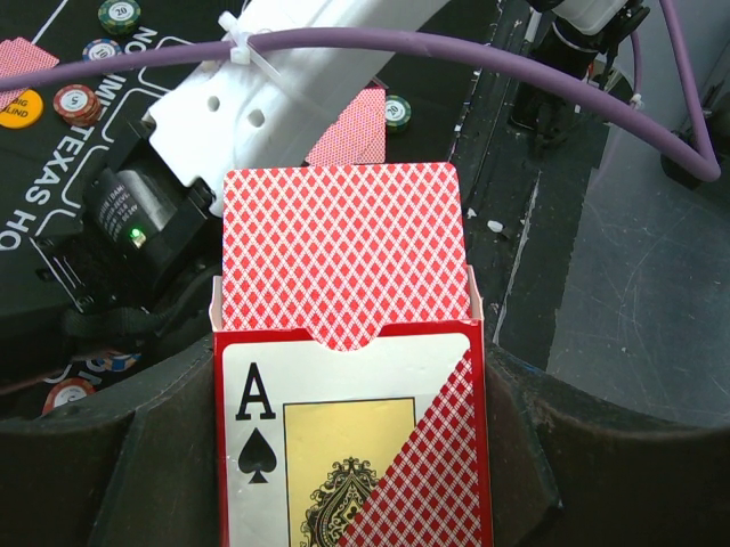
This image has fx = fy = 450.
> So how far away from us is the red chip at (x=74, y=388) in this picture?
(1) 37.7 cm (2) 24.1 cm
(1) 37.7 cm
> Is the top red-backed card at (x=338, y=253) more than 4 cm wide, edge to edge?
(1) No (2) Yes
(2) Yes
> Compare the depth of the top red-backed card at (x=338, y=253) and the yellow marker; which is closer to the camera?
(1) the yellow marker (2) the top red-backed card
(2) the top red-backed card
